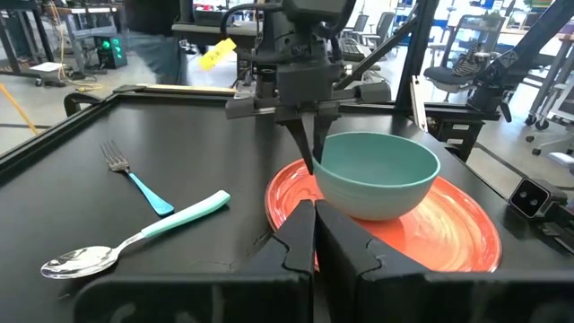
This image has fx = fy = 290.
Operator: Compute the displacement from the fingertips to the plate at (445, 233) in the end-effector frame.
Robot: 16.8 centimetres to the right; 13.3 centimetres down; 18.8 centimetres forward.
Operator: What is the fingertip distance to the bowl at (378, 170)?
Robot: 32.0 centimetres.
Operator: Compute the distance between the fingertips and the fork at (118, 164).
Robot: 42.9 centimetres.
